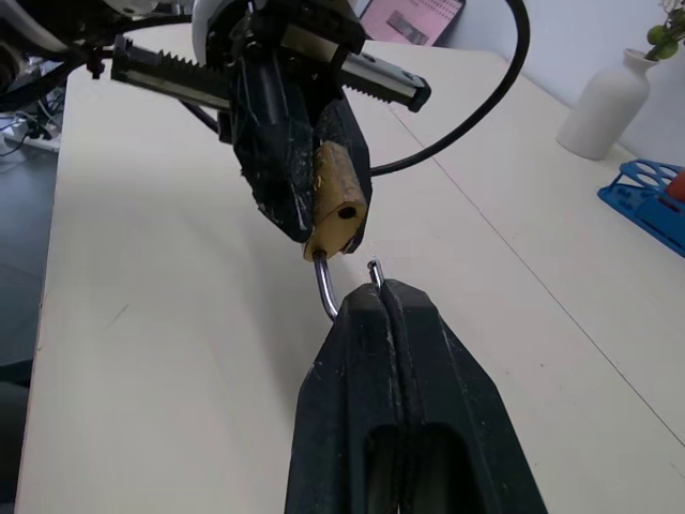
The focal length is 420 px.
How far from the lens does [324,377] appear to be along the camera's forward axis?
68 millimetres

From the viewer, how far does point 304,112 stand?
12.4 centimetres

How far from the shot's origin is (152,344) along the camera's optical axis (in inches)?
10.27

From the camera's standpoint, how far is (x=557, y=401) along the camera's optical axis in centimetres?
28.1

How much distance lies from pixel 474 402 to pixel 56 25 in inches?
10.93

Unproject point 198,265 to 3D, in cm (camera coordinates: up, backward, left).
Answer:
(-0.6, -30.8, 10.2)

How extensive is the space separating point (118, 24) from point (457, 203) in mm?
314

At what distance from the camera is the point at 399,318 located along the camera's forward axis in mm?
73

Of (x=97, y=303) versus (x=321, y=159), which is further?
(x=97, y=303)

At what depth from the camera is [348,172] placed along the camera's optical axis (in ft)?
0.388

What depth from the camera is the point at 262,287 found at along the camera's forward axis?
30.2 cm

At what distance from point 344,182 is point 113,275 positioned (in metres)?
0.239

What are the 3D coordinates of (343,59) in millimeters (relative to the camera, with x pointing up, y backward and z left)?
(73, -155, -2)

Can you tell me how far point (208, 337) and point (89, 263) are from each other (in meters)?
0.106

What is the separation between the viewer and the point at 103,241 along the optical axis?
1.016 ft

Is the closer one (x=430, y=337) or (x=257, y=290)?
(x=430, y=337)

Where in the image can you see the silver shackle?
(325, 291)

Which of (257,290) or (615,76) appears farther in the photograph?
(615,76)
